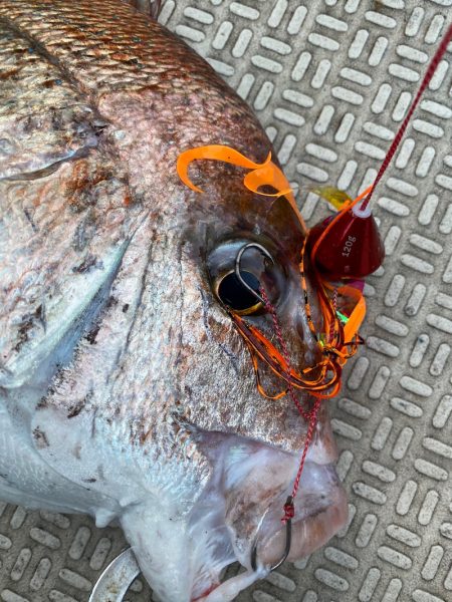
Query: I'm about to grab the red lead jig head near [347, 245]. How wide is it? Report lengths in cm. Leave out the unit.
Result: 2.8
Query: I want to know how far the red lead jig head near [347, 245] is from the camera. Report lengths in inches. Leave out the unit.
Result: 14.3
